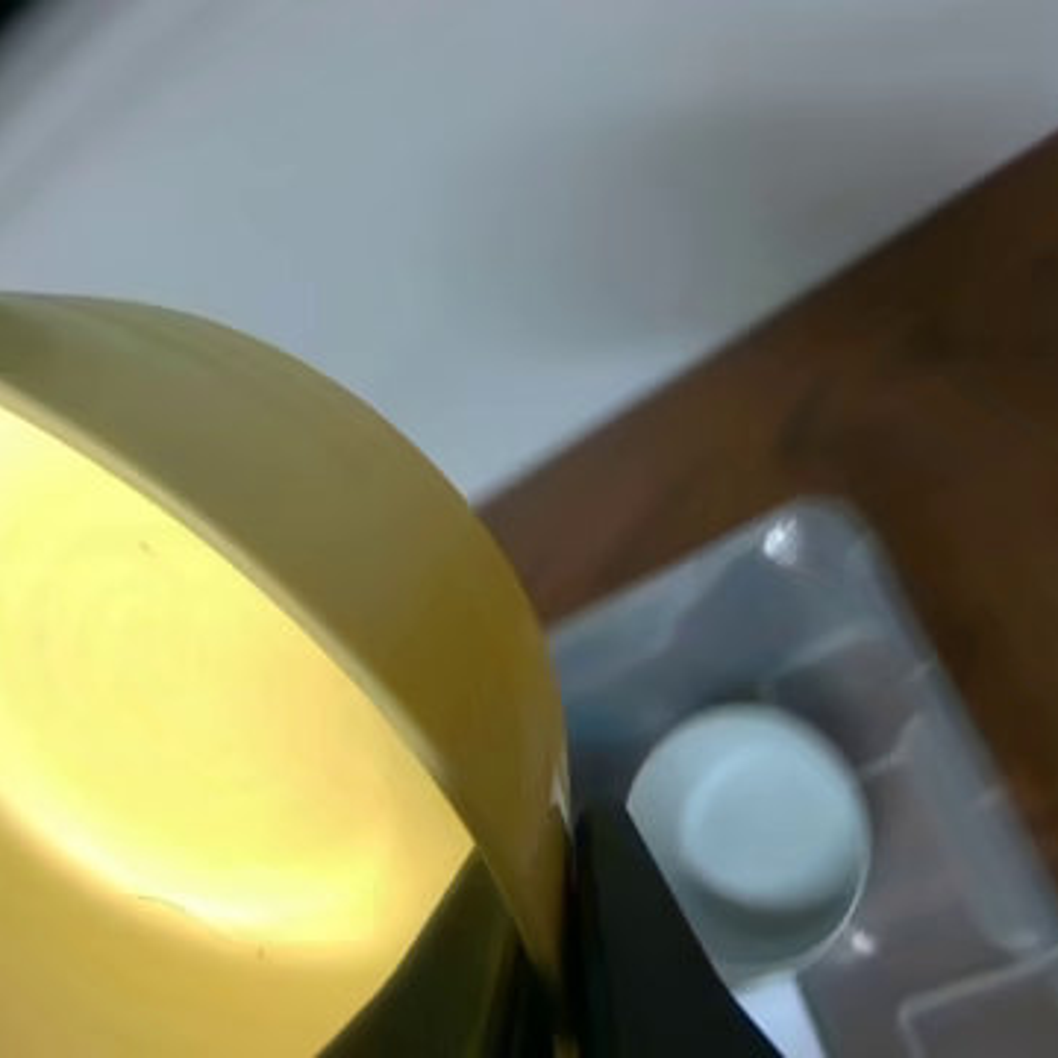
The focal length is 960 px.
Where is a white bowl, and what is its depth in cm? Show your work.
Location: (747, 812)
Endpoints: (699, 716), (824, 946)
Size in pixels = √((824 − 699)² + (946 − 716)²) = 262 px
Actual size ≈ 12.6 cm
Distance from the camera = focal length × actual size / size in pixels = 960 × 12.6 / 262 = 46.2 cm
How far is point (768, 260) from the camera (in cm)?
52.2
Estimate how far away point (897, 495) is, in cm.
52.1
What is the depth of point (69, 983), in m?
0.13
